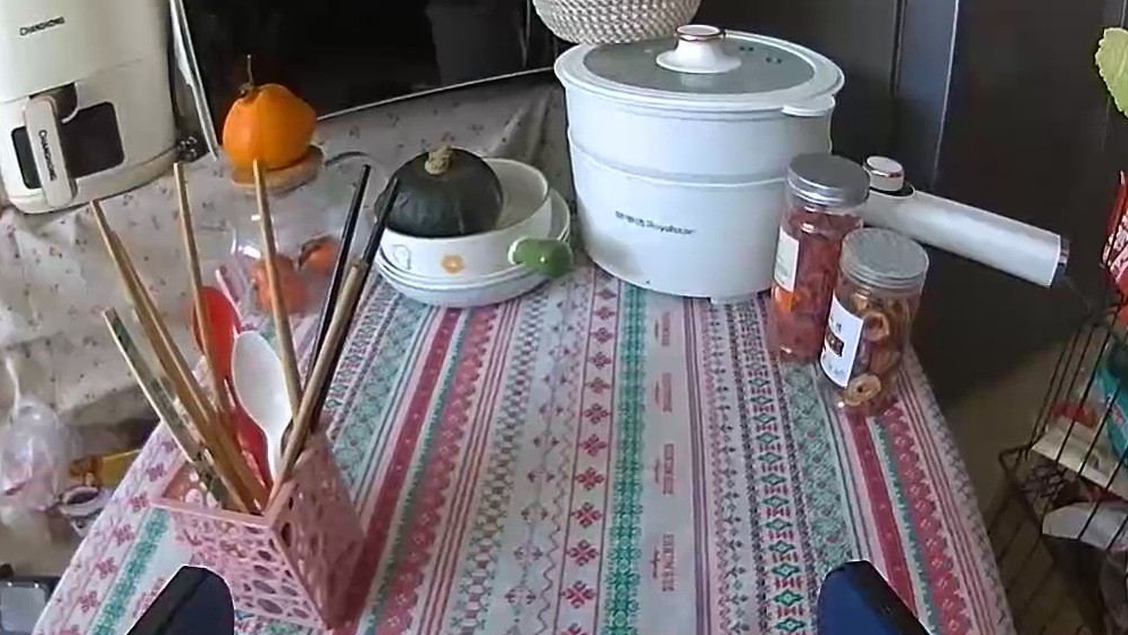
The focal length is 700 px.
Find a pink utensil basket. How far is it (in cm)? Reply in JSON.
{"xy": [294, 562], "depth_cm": 32.2}
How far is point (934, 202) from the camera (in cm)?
46.2
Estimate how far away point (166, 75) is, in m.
0.655
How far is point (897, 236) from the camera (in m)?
0.406
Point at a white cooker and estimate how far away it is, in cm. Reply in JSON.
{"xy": [685, 132], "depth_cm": 45.6}
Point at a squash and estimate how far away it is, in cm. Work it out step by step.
Location: (445, 193)
Endpoints: (392, 188), (502, 197)
Apparent span = √((502 - 392)² + (197 - 188)²) = 110 px
Real span ≈ 9.0 cm
Depth = focal length × real span / apparent span = 700 × 9.0 / 110 = 57.3 cm
